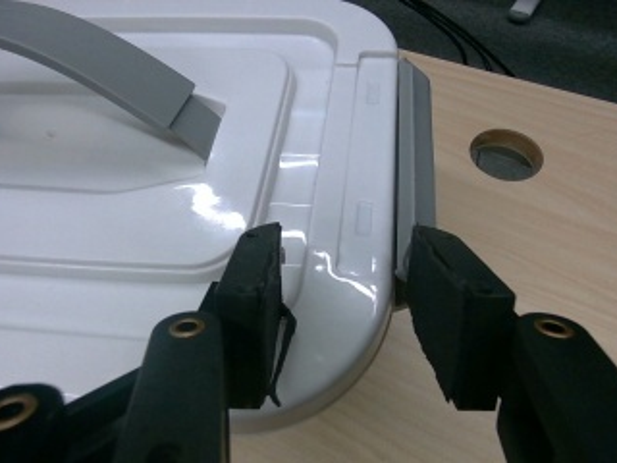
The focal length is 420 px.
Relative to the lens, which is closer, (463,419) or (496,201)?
(463,419)

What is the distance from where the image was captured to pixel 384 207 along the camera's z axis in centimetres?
12.3

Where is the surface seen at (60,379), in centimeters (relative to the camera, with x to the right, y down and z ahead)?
(-5.7, 3.4, 9.6)

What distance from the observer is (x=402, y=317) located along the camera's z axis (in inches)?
9.34

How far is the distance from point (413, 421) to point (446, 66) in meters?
0.284

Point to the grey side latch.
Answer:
(413, 164)

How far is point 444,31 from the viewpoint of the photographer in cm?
141.8

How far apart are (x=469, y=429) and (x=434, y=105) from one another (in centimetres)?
23.4

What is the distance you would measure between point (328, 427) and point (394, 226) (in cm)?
13.5

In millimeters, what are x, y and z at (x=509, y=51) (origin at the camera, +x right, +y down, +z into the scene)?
(649, -581, 1340)

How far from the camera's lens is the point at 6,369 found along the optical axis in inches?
3.89

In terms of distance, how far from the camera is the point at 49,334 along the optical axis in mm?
106

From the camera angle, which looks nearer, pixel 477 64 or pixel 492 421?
pixel 492 421

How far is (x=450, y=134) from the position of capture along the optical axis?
1.023ft

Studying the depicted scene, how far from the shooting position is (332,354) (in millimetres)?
94

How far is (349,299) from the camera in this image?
0.101 meters

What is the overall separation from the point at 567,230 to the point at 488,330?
0.232 meters
